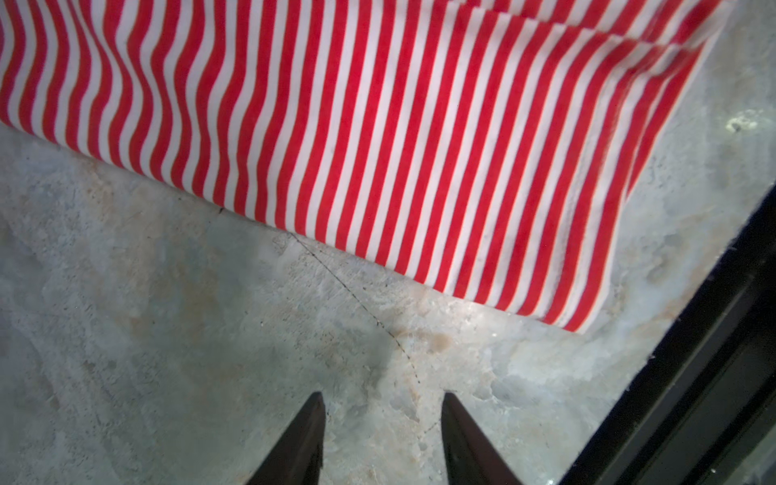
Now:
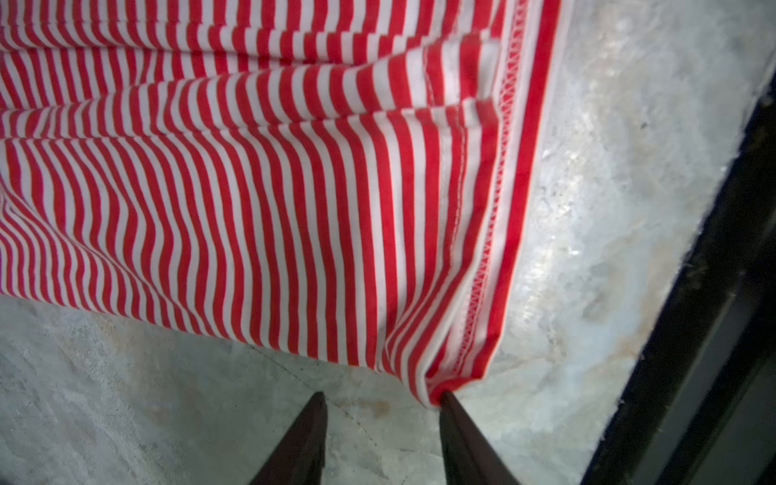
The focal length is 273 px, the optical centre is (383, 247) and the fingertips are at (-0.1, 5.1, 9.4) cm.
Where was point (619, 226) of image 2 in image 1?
[696, 206]
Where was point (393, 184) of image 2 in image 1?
[545, 110]
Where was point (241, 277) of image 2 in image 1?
[340, 164]
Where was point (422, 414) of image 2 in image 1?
[479, 352]
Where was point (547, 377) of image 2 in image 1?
[602, 329]
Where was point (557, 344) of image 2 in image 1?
[619, 299]
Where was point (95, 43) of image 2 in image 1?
out of view
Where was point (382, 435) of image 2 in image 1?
[429, 372]
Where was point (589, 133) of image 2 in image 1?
[700, 123]
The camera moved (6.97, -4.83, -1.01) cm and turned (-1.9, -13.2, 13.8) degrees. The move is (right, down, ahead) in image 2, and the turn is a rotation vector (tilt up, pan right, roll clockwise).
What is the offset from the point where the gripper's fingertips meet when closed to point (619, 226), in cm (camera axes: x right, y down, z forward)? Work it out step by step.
In image 1: (696, 206)
Lens distortion: small
Corrected for the turn = (696, 206) rotated by (1.9, 13.2, -13.8) degrees = (872, 65)
Parallax in x = 872 - 619 = 253 px
Pixels from centre = 872 - 383 = 489 px
Depth = (focal length * move right - pixels from centre * move ahead) / parallax = (273 * 6.97 - 489 * (-1.01)) / 253 = (1902.81 - (-493.89)) / 253 = 2396.7 / 253 = 9.5 cm
Right of the camera = (x - centre x) * depth / focal length = (619 - 383) * 9.5 / 273 = 8.2 cm
Down from the camera = (y - centre y) * depth / focal length = (226 - 247) * 9.5 / 273 = -0.7 cm
From the fingertips = (right, down, depth) - fingertips = (8.2, -0.7, 9.5) - (-0.1, 5.1, 9.4) = (8.3, -5.8, 0.1) cm
If I closed now, would that point be between the fingertips? no
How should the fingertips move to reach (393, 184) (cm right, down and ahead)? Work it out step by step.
In image 1: (545, 110)
Lens distortion: small
Corrected for the turn = (545, 110) rotated by (1.9, 13.2, -13.8) degrees = (600, 23)
Parallax in x = 600 - 393 = 207 px
Pixels from centre = 600 - 383 = 217 px
Depth = (focal length * move right - pixels from centre * move ahead) / parallax = (273 * 6.97 - 217 * (-1.01)) / 207 = (1902.81 - (-219.17)) / 207 = 2121.98 / 207 = 10.3 cm
Right of the camera ~ 0.4 cm
Down from the camera ~ -2.2 cm
From the fingertips = (right, down, depth) - fingertips = (0.4, -2.2, 10.3) - (-0.1, 5.1, 9.4) = (0.5, -7.3, 0.9) cm
If I closed now, would that point be between the fingertips? no
